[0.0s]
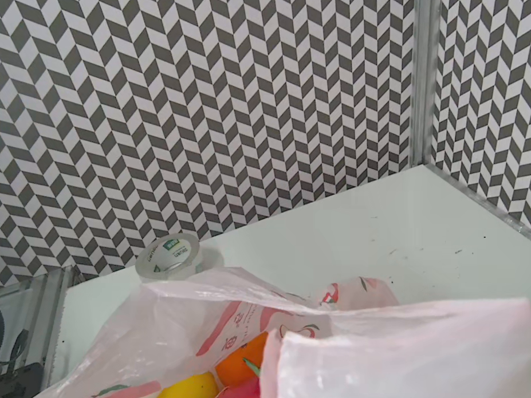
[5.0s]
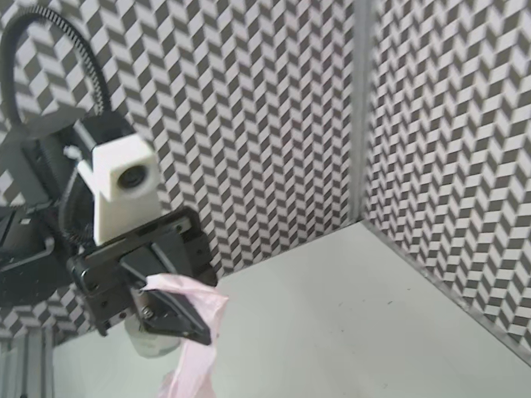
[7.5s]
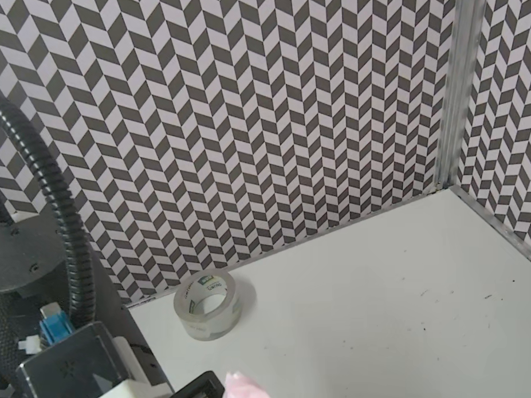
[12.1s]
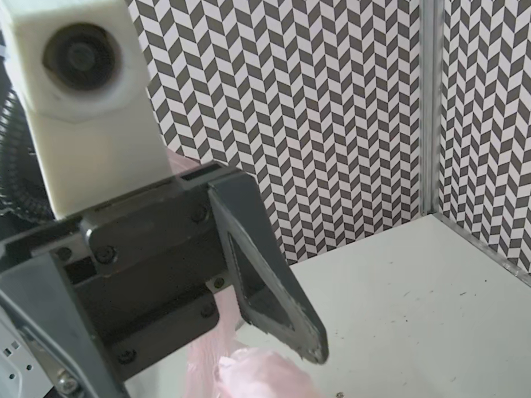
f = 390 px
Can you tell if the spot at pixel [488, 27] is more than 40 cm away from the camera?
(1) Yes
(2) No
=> 1
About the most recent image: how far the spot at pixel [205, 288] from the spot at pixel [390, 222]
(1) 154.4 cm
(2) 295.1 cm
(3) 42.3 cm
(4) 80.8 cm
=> 4
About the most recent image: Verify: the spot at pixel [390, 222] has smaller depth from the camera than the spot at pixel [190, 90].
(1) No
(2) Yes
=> 1
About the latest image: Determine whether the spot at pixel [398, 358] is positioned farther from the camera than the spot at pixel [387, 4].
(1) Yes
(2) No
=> 2
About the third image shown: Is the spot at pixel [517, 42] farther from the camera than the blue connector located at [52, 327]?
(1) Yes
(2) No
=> 1
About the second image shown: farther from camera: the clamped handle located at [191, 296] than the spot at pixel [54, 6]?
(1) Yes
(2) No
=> 2
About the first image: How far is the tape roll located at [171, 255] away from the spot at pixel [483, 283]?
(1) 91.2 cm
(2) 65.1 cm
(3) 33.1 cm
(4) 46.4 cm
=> 4
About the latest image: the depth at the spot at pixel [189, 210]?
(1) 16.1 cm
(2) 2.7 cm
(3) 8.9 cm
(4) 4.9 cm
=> 1
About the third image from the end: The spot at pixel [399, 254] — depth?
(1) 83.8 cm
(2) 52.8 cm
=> 1
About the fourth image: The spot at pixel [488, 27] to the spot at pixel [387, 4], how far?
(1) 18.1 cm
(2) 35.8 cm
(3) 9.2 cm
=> 1
